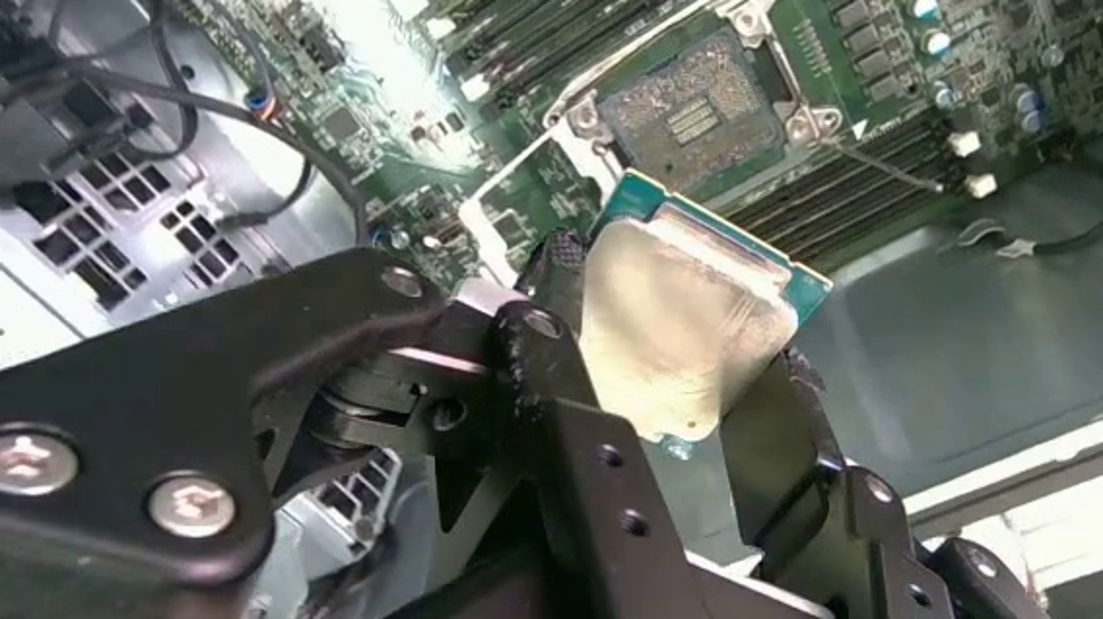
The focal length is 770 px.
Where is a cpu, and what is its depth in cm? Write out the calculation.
Pixel: (690, 334)
Edges: (583, 269), (759, 372)
Size in pixels = sqrt((759 - 583)^2 + (372 - 269)^2) = 204 px
True size ≈ 4.0 cm
Depth = focal length * true size / size in pixels = 770 * 4.0 / 204 = 15.1 cm
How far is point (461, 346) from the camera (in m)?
0.11
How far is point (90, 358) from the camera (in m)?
0.07
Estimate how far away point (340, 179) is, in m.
0.31
